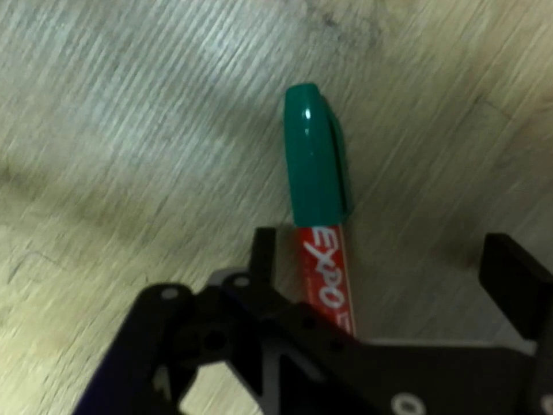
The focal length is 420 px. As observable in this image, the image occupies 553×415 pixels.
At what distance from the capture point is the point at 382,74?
164 millimetres

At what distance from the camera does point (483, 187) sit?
0.168 metres

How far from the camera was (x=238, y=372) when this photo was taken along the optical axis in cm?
11.5

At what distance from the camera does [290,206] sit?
0.578ft

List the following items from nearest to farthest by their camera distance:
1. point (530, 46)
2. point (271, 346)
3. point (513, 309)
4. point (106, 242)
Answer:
point (271, 346) < point (513, 309) < point (530, 46) < point (106, 242)

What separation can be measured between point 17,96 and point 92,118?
0.105 feet

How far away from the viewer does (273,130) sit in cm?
17.2

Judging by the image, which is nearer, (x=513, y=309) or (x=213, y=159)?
(x=513, y=309)

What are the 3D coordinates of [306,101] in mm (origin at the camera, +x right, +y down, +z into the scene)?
(11, -40, 157)

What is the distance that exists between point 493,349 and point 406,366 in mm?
25

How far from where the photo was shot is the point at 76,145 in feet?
0.588

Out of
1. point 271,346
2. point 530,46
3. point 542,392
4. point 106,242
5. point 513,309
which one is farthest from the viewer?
point 106,242

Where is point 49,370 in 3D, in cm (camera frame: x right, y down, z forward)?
(-10.3, 7.4, 19.7)

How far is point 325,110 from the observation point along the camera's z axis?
15.9 centimetres

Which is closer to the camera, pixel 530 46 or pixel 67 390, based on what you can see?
pixel 530 46

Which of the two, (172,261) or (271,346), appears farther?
(172,261)

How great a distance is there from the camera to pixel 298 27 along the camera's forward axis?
0.164m

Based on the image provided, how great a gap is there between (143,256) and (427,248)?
0.121m

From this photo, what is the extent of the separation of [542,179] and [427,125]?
51mm

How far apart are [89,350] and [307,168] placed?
0.130m

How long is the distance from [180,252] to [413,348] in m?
0.115

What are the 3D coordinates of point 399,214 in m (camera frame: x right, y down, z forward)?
(0.051, 0.003, 0.172)

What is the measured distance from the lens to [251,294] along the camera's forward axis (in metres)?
0.112
